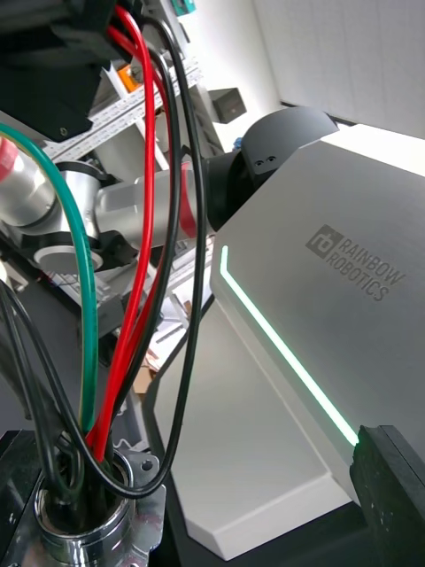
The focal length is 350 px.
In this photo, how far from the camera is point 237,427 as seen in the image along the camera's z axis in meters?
0.190

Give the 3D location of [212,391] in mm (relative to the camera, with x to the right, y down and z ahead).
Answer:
(2, 69, 218)

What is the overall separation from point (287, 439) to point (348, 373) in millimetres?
46

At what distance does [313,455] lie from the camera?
0.496 feet

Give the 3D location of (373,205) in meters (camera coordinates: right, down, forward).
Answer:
(0.085, -0.040, 0.179)

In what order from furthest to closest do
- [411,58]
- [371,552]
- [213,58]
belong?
[213,58] → [411,58] → [371,552]

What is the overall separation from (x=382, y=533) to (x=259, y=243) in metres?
0.172

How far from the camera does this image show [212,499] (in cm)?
17.9

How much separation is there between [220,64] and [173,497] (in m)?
3.053

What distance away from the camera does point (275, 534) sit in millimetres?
154

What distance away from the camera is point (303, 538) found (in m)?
0.146

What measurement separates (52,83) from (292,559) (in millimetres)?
231

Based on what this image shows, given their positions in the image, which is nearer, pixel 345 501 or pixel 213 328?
pixel 345 501

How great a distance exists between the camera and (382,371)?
137mm

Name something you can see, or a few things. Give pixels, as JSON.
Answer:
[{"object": "socket", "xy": [80, 514]}]

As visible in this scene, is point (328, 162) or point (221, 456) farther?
point (328, 162)

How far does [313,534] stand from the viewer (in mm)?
144

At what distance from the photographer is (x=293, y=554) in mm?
145
